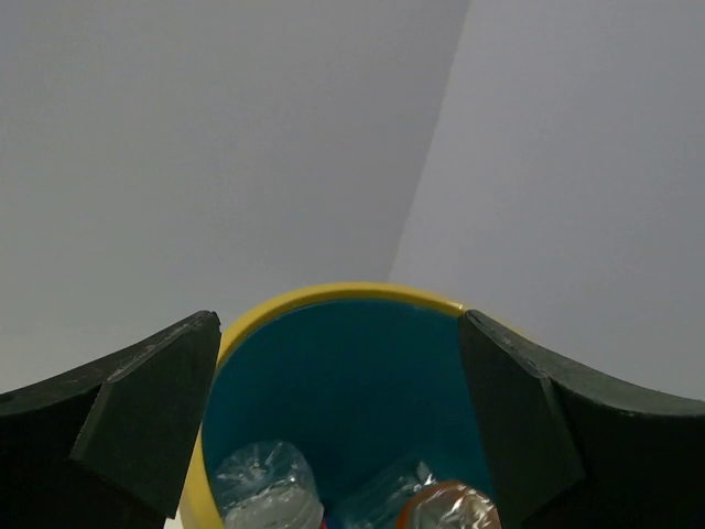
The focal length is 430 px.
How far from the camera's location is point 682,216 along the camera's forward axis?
381mm

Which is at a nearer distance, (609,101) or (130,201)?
(130,201)

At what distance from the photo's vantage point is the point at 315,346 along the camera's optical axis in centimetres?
31.7

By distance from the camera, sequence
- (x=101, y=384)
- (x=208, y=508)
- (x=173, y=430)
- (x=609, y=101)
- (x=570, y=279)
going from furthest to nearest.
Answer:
(x=570, y=279) → (x=609, y=101) → (x=208, y=508) → (x=173, y=430) → (x=101, y=384)

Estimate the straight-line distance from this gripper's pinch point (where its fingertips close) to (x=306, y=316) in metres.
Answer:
0.16

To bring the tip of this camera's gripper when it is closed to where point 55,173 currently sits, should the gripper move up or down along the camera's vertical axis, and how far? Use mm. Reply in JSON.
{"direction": "up", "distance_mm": 89}

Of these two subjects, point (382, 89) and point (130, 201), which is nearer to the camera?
point (130, 201)

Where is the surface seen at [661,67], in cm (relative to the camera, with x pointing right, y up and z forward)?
(26.9, 17.9, 37.6)

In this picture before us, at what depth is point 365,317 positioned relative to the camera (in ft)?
1.07

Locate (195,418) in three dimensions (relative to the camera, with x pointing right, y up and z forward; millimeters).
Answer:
(-48, -45, 129)

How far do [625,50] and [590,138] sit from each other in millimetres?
79

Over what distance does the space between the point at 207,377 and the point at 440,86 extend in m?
0.49

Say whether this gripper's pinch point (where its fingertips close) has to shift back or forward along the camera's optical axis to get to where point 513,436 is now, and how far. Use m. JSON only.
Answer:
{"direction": "back", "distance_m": 0.049}

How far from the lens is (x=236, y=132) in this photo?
0.40m

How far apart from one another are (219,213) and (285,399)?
20.6cm

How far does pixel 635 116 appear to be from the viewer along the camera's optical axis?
1.296 feet

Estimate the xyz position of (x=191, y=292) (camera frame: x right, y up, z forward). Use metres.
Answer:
(-0.175, -0.023, 0.457)

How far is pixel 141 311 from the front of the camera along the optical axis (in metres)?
0.43

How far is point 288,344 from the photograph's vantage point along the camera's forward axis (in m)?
0.30

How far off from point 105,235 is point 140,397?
12.71 inches

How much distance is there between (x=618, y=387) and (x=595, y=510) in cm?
2.3

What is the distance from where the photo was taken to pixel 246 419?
27.8cm

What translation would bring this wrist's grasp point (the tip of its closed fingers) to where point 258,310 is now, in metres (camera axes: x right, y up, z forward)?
(-0.056, -0.009, 0.123)

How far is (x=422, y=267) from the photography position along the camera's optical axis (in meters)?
0.61

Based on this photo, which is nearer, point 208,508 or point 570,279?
point 208,508

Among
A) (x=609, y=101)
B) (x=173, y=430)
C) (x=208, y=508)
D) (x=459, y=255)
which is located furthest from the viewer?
(x=459, y=255)

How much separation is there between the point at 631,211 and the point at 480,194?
0.17 metres
